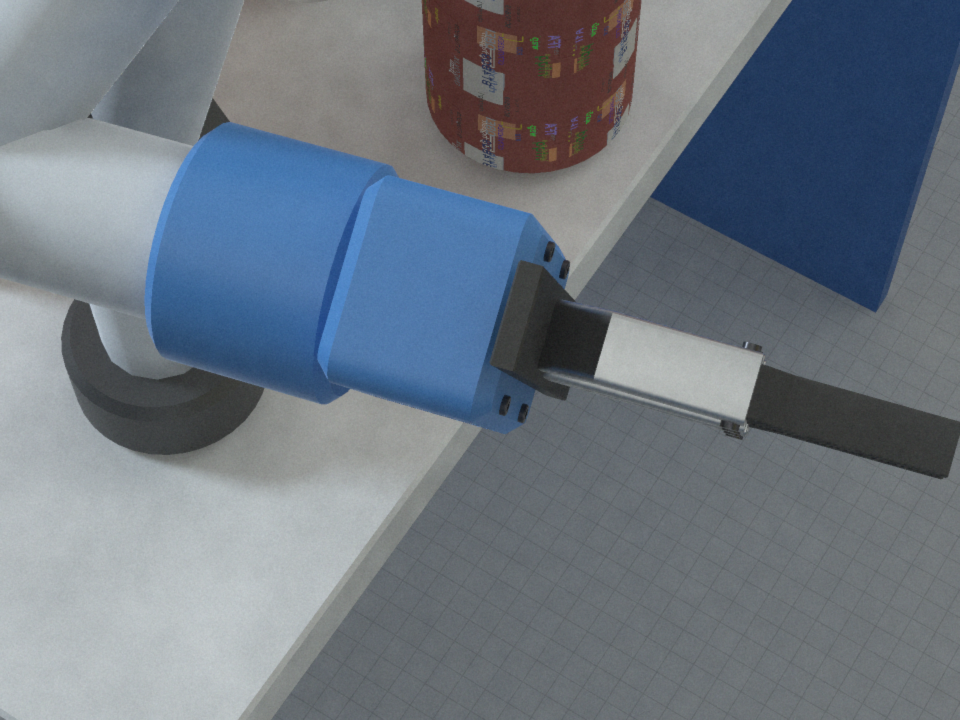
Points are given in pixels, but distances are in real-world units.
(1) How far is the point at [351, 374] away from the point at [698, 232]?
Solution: 1.260 m
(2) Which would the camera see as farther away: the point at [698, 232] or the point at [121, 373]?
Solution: the point at [698, 232]
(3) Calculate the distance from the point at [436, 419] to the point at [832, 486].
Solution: 0.840 m
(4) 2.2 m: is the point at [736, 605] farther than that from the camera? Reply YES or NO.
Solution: NO
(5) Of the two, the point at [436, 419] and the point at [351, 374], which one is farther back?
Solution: the point at [436, 419]
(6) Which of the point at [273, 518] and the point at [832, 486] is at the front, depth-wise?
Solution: the point at [273, 518]
